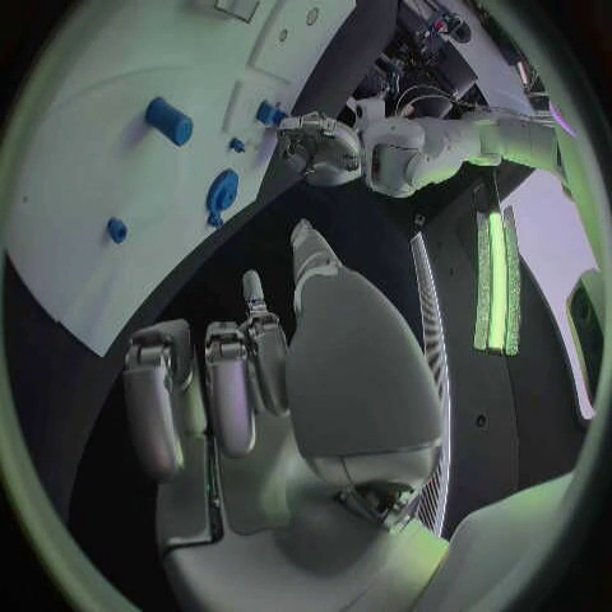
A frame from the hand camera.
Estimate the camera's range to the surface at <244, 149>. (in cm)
18.4 centimeters from the camera.

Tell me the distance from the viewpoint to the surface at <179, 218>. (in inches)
Looks like 6.9 inches.

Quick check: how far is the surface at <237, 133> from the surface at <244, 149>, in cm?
Roughly 2.1 centimeters in a straight line.

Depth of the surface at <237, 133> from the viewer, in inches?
Maybe 6.8 inches.

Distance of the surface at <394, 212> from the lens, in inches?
Looks like 84.9 inches.

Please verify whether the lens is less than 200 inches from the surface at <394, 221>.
Yes

